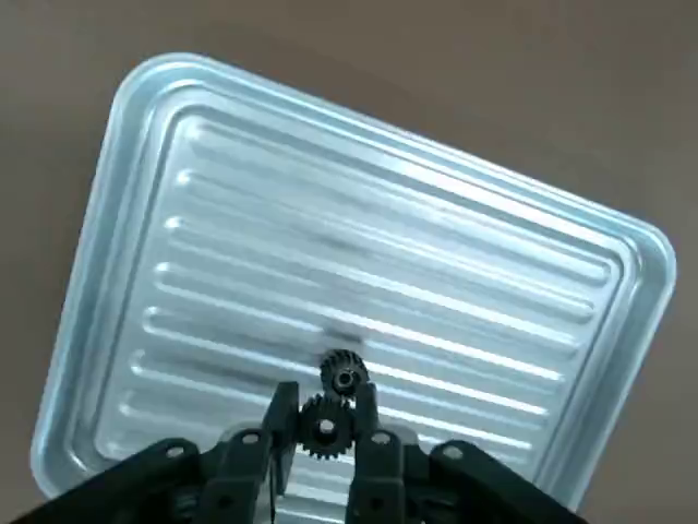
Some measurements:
Query: how far away is the tray near (360, 262) from the camera in this shot
(Unit: inches) Roughly is fine.
Result: Maybe 7 in.
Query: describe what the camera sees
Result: A silver ribbed metal tray sits at an angle on a brown surface, with black gripper fingers and two dark gear-like parts between them at the bottom of the view.
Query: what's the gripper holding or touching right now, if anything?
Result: Black toothed gear parts between the jaws.
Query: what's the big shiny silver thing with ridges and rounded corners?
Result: It's a metal tray with a ribbed bottom.
